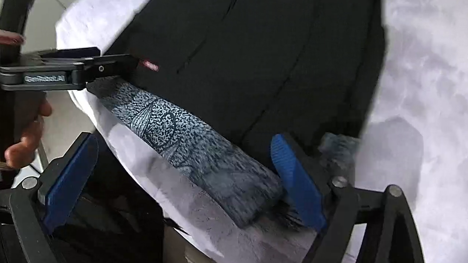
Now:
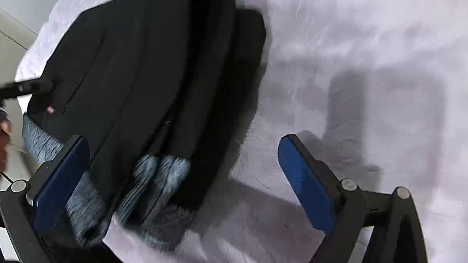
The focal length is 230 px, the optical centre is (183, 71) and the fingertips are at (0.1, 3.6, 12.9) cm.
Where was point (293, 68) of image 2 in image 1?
[403, 81]
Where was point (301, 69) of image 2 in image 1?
[409, 82]
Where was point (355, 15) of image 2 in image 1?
[444, 52]
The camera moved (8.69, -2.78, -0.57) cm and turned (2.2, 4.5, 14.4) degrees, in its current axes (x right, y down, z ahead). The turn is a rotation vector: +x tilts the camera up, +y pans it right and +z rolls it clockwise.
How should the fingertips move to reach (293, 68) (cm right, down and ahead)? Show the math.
In image 1: (403, 81)
Lens distortion: too large to triangulate
Estimated depth: about 12.9 cm
Right of the camera: about 6.7 cm
Down from the camera: about -0.2 cm
From the fingertips = (right, down, depth) - fingertips = (6.7, -0.2, 12.9) - (0.1, 3.6, 12.9) = (6.6, -3.8, 0.0) cm
Between the fingers? no
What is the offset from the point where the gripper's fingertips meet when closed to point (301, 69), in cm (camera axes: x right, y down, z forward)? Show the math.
In image 1: (409, 82)
Lens distortion: too large to triangulate
Estimated depth: about 12.6 cm
Right of the camera: about 7.1 cm
Down from the camera: about -0.2 cm
From the fingertips = (right, down, depth) - fingertips = (7.1, -0.2, 12.6) - (0.1, 3.6, 12.9) = (7.0, -3.8, -0.3) cm
Between the fingers? no
